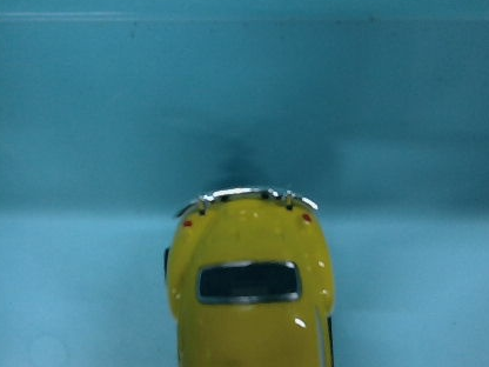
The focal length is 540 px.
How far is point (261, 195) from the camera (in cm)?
15.3
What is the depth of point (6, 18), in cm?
17.6
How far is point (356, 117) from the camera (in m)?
0.18
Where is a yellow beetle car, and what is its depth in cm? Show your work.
Location: (247, 265)
Endpoints: (179, 349), (330, 341)
Size in pixels = sqrt((330 - 179)^2 + (349 - 341)^2) = 151 px
True size ≈ 3.9 cm
Depth = focal length * true size / size in pixels = 540 * 3.9 / 151 = 13.9 cm
